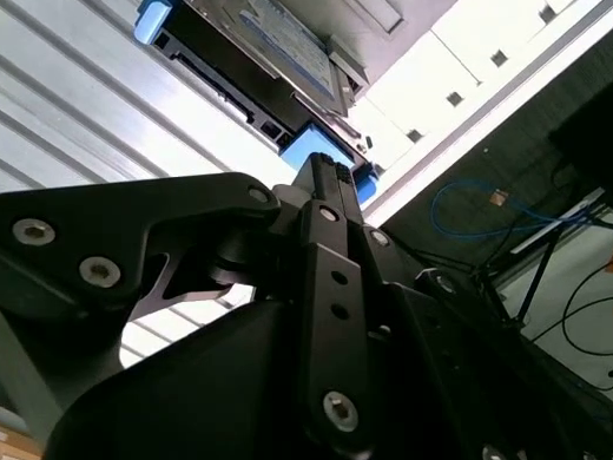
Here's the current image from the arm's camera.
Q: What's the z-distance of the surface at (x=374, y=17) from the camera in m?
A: Approximately 0.298 meters
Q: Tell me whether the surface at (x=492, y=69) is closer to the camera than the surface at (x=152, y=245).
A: Nope
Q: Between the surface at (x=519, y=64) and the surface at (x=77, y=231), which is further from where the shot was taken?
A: The surface at (x=519, y=64)
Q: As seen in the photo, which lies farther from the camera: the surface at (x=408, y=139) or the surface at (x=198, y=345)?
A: The surface at (x=408, y=139)
